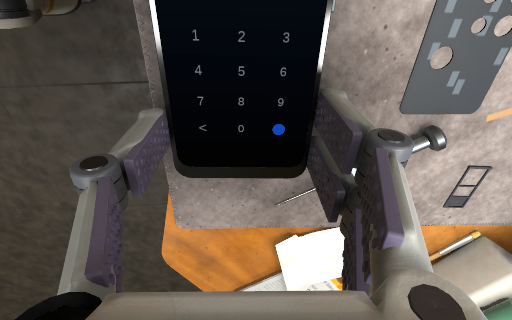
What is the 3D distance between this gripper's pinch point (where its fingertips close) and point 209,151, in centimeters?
2.2

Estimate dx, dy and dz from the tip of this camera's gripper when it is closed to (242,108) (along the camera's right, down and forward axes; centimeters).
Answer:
(0.0, -1.6, 0.1)

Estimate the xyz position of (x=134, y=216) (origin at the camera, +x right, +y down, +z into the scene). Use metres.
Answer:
(-0.560, 0.260, 1.234)

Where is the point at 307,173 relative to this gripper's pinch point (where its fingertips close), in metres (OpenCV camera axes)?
(0.041, 0.018, 0.045)

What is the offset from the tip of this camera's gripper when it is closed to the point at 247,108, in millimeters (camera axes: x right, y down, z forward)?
(3, -16, 1)

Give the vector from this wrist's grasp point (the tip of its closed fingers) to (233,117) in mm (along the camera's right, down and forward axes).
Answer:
(-4, -12, 3)

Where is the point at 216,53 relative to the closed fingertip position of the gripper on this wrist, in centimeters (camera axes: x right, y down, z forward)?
(-1.0, -3.7, -1.3)

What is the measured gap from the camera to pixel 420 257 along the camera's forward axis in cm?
5.5

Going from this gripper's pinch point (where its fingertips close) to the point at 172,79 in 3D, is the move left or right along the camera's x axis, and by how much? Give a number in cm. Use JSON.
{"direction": "left", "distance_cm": 3.1}

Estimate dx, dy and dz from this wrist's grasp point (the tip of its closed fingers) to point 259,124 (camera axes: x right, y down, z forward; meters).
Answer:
(0.009, -0.008, 0.005)

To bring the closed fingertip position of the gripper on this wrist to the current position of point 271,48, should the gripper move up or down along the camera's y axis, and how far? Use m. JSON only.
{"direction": "up", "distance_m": 0.039}

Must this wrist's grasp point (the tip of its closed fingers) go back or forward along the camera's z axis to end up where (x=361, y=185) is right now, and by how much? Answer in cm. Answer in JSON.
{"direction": "back", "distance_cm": 3.4}

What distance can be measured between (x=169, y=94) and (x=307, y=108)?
66 mm

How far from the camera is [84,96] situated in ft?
2.986

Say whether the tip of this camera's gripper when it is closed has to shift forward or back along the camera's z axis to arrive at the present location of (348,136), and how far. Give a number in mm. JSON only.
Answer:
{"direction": "back", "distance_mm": 35}

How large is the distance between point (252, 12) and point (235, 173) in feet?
0.263

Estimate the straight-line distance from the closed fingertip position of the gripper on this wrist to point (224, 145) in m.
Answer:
0.015

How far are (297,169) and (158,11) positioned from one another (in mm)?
100

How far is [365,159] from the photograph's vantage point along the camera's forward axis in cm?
9.2

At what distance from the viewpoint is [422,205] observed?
7.75 inches
